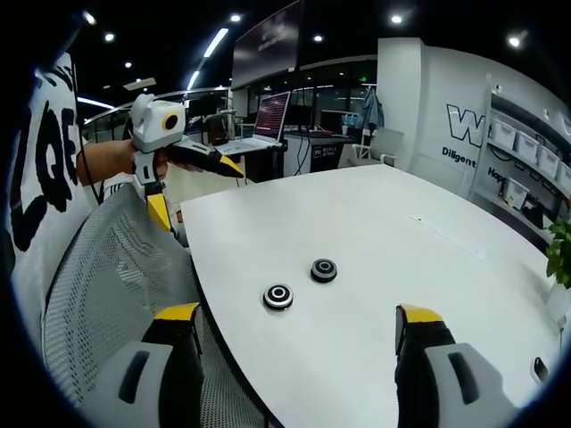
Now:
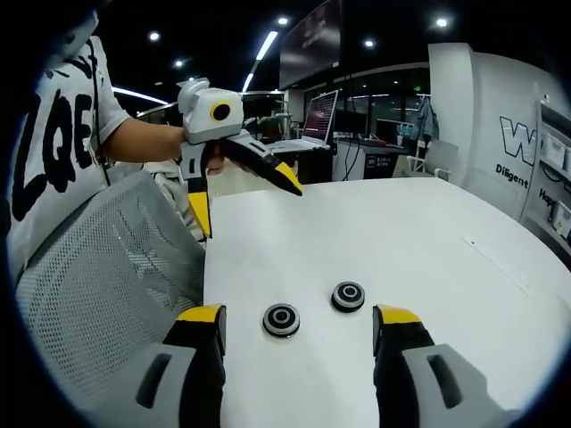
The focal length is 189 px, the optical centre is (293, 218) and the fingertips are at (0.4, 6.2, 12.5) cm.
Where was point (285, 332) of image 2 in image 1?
[283, 305]
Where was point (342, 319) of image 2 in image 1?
[322, 288]
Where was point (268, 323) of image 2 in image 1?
[269, 299]
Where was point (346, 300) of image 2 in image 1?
[323, 273]
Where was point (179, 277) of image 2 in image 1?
[172, 281]
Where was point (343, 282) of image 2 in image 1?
[317, 259]
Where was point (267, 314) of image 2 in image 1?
[266, 292]
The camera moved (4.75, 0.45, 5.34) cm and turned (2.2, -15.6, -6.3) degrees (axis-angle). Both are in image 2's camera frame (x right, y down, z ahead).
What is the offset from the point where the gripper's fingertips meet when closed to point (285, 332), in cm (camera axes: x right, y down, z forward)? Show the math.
In image 1: (283, 305)
Lens distortion: large, but it mostly cancels out here
Without the rotation = (283, 305) rotated by (-2.2, 15.6, 6.3) degrees = (325, 317)
Disparity in x = 325 - 285 = 40 px
Pixels from centre = 325 - 293 = 32 px
Depth = (focal length * move right - pixels from centre * move ahead) / disparity = (189 * 4.75 - 32 * 5.34) / 40 = (897.75 - 170.88) / 40 = 726.87 / 40 = 18.2 cm
Right of the camera ~ -1.0 cm
Down from the camera ~ 12.6 cm
Offset = (right, down, depth) - fingertips = (-1.0, 12.6, 18.2) - (0.4, 6.2, 12.5) = (-1.4, 6.4, 5.7) cm
Would closing now pinch that exact spot? no
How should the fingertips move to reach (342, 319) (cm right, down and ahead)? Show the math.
In image 1: (322, 288)
Lens distortion: too large to triangulate
Estimated depth ~ 20.6 cm
Right of the camera ~ 6.0 cm
Down from the camera ~ 12.5 cm
Offset = (right, down, depth) - fingertips = (6.0, 12.5, 20.6) - (0.4, 6.2, 12.5) = (5.6, 6.3, 8.1) cm
Would closing now pinch that exact spot? no
